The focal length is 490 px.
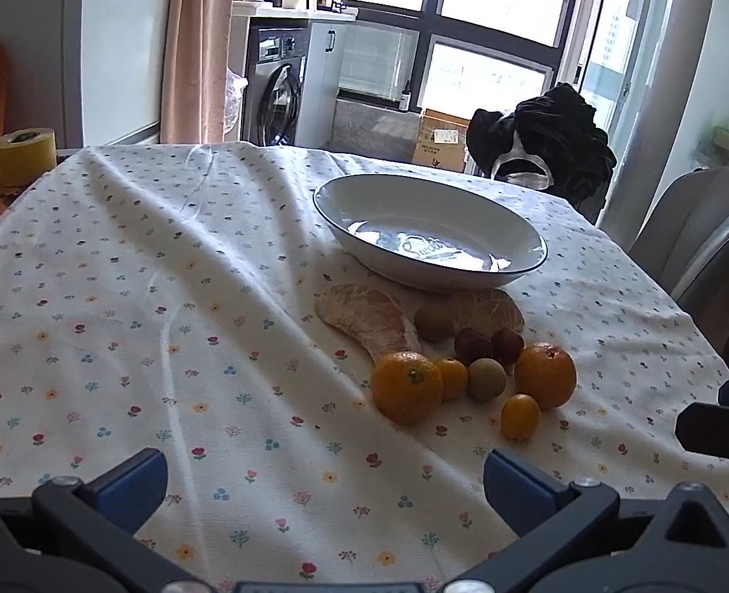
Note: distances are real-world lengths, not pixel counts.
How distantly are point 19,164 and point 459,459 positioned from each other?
52.9cm

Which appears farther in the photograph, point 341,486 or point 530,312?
point 530,312

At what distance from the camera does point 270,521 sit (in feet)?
0.641

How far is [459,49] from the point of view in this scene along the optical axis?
2628mm

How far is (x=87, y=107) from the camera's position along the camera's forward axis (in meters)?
0.875

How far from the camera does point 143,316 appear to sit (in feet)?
0.955

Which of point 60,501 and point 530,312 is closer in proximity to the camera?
point 60,501

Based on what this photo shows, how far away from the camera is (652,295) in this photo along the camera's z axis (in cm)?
48.4

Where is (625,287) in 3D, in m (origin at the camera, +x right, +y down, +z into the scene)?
(0.290, -0.015, 0.480)

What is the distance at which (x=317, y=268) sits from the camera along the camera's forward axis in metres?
0.378

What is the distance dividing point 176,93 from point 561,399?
125.4cm

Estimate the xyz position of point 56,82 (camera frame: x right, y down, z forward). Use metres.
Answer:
(-0.652, -0.485, 0.816)

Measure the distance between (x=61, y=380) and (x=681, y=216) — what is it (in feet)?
4.727

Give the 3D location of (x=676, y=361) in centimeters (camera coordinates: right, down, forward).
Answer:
(29.4, 5.3, 38.1)

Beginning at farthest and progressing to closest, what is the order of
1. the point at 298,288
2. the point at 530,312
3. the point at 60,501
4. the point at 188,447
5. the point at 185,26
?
the point at 185,26, the point at 530,312, the point at 298,288, the point at 188,447, the point at 60,501

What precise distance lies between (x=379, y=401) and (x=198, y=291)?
0.505ft

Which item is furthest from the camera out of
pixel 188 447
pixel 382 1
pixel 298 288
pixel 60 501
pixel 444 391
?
pixel 382 1

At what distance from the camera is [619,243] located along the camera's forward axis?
4.492 ft

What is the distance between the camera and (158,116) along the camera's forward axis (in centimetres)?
117.5

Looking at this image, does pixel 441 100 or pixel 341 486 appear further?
pixel 441 100

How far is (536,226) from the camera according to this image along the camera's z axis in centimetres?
55.6

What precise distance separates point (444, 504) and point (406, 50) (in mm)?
2964

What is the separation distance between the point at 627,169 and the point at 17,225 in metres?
1.500
